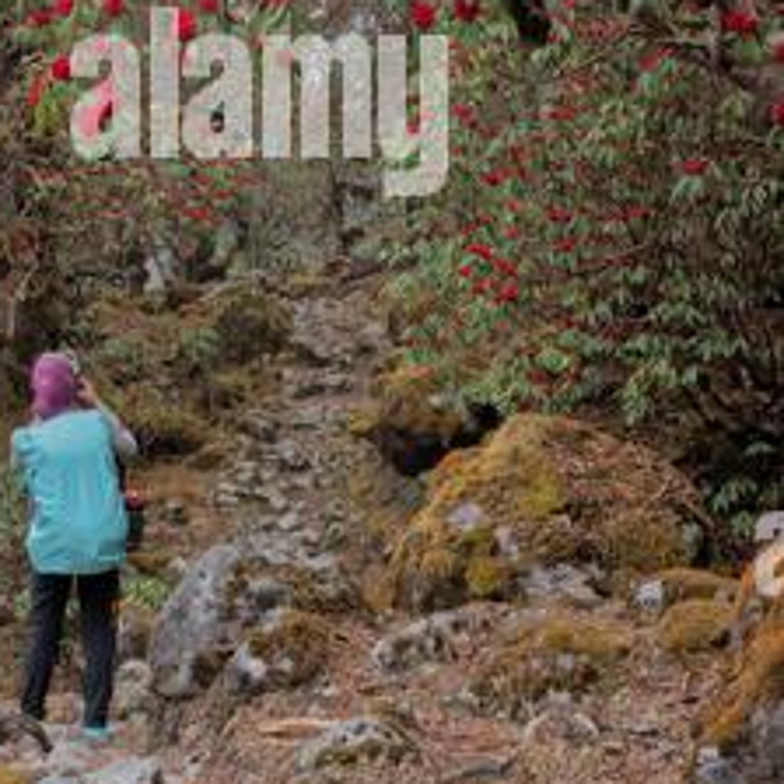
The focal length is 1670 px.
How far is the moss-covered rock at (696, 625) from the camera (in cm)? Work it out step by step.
Opposite edges: (661, 628), (731, 628)
True size ≈ 27.0 cm
Size in pixels = 731 - 661 = 70 px
Depth = focal length * true size / size in pixels = 1670 * 27.0 / 70 = 644.1 cm
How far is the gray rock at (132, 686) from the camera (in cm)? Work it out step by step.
Opposite edges: (138, 658), (130, 719)
True size ≈ 31.1 cm
Size in pixels = sqrt((138 - 130)^2 + (719 - 658)^2) = 62 px
Depth = focal length * true size / size in pixels = 1670 * 31.1 / 62 = 837.7 cm
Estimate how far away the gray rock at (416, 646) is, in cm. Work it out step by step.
Opposite edges: (372, 653), (460, 628)
True size ≈ 38.0 cm
Size in pixels = sqrt((460 - 372)^2 + (653 - 628)^2) = 91 px
Depth = focal length * true size / size in pixels = 1670 * 38.0 / 91 = 697.4 cm
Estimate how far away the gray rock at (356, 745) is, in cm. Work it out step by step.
Opposite edges: (300, 753), (412, 740)
True size ≈ 38.6 cm
Size in pixels = sqrt((412 - 300)^2 + (753 - 740)^2) = 113 px
Depth = focal length * true size / size in pixels = 1670 * 38.6 / 113 = 570.5 cm
